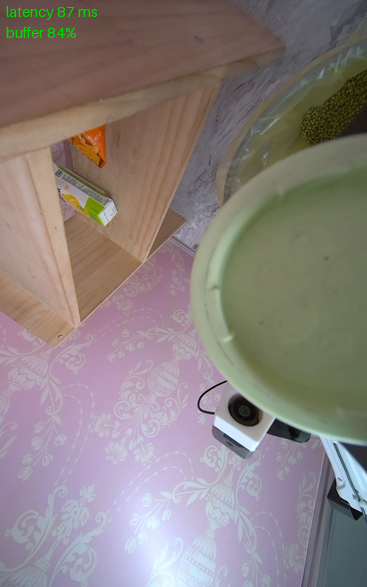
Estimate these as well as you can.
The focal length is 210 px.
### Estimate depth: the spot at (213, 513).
Approx. 50.8 centimeters.

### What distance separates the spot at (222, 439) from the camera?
Approx. 15.6 centimeters.

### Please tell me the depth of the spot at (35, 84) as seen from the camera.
Approx. 10.5 centimeters.

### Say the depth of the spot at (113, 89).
Approx. 12.5 centimeters.

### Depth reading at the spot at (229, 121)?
Approx. 41.0 centimeters.

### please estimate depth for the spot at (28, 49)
Approx. 11.3 centimeters.

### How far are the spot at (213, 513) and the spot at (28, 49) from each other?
Approx. 80.3 centimeters.

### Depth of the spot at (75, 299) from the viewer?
Approx. 30.5 centimeters.

